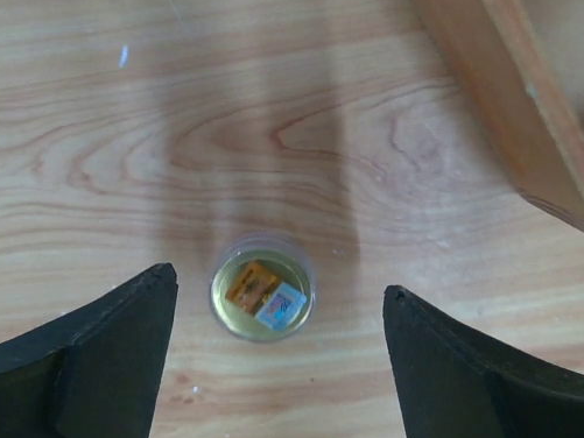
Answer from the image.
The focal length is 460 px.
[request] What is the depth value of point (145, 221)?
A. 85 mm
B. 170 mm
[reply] B
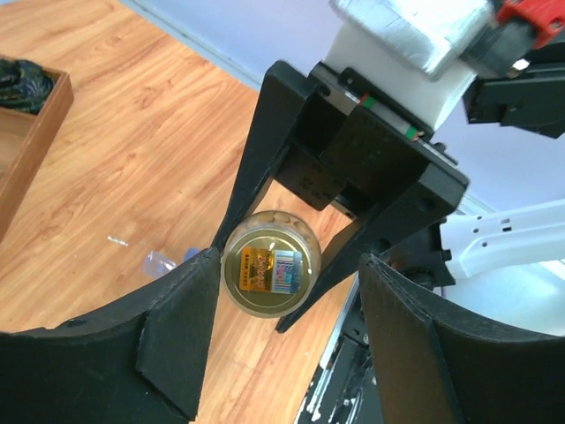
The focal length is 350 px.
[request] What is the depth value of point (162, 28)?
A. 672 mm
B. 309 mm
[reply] A
